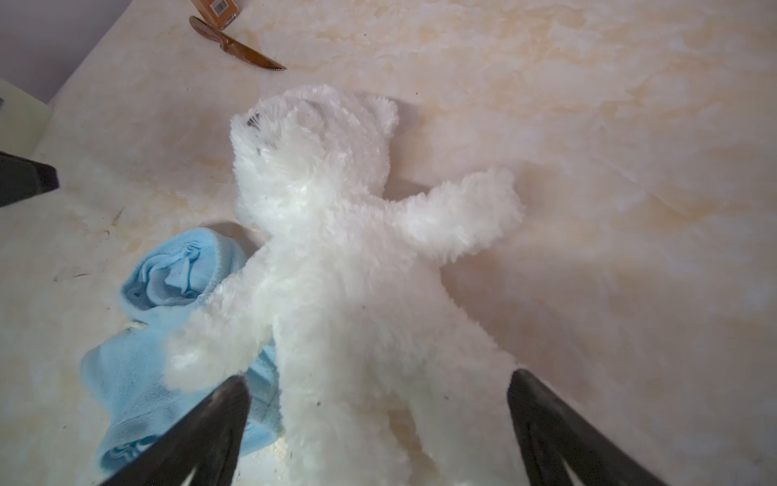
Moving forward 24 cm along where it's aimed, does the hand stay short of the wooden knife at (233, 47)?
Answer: Yes.
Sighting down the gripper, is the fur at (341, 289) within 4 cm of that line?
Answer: Yes.
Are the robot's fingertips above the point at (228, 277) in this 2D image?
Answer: No.
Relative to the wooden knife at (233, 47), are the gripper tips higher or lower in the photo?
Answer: The gripper tips are lower in the photo.
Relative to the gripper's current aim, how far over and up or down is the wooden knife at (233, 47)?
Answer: I'd say 18.6 cm to the left and 12.7 cm up.
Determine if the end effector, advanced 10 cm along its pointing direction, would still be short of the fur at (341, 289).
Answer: No.
